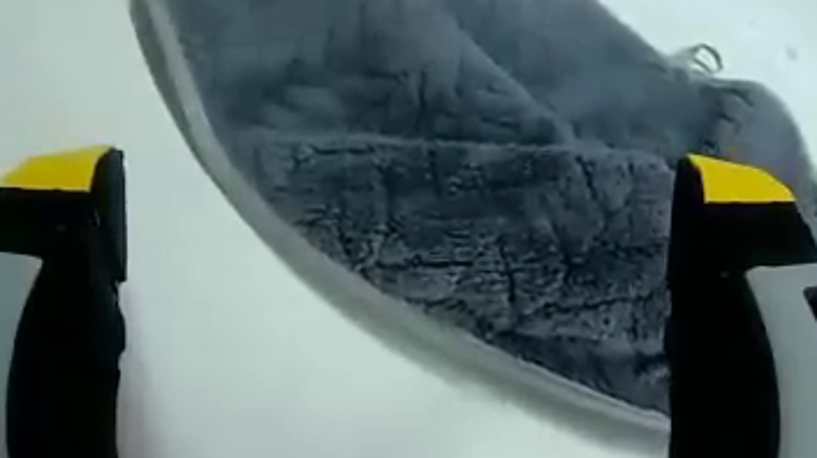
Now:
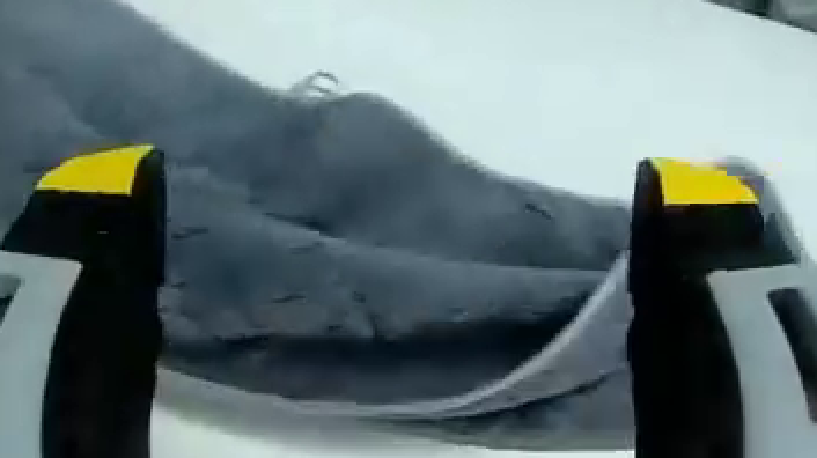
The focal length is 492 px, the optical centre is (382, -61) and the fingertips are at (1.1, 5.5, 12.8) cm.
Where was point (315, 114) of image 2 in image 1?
[717, 97]
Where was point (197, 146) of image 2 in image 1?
[597, 106]
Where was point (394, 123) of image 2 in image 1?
[785, 127]
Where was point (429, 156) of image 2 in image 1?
[798, 167]
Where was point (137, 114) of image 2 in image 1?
[533, 53]
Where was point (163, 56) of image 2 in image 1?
out of view
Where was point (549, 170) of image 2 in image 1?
out of view
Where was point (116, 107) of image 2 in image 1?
[509, 40]
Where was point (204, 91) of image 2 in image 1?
[598, 39]
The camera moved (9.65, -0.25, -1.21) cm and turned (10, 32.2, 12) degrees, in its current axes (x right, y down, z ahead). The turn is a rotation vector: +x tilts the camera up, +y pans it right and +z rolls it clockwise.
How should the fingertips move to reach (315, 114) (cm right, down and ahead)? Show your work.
In image 1: (717, 97)
Lens distortion: too large to triangulate
Depth by eye ~ 28.1 cm
Right of the camera ~ -4.0 cm
Down from the camera ~ 10.6 cm
From the fingertips = (right, down, depth) - fingertips = (-4.0, 10.6, 28.1) - (1.1, 5.5, 12.8) = (-5.1, 5.1, 15.3) cm
Between the fingers? no
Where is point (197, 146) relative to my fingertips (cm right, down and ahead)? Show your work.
In image 1: (597, 106)
Lens distortion: too large to triangulate
Depth by eye ~ 23.0 cm
Right of the camera ~ -9.8 cm
Down from the camera ~ 11.0 cm
From the fingertips = (right, down, depth) - fingertips = (-9.8, 11.0, 23.0) - (1.1, 5.5, 12.8) = (-10.9, 5.5, 10.2) cm
Between the fingers? no
